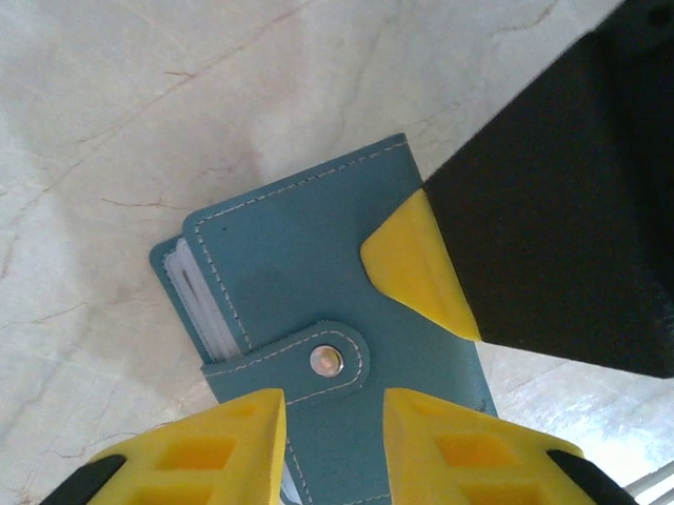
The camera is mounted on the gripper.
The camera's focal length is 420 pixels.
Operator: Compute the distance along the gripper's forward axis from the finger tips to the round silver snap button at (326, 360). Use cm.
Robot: 2.5 centimetres
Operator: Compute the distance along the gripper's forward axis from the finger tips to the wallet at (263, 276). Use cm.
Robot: 3.4 centimetres
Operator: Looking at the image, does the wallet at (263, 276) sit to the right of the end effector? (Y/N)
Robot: N
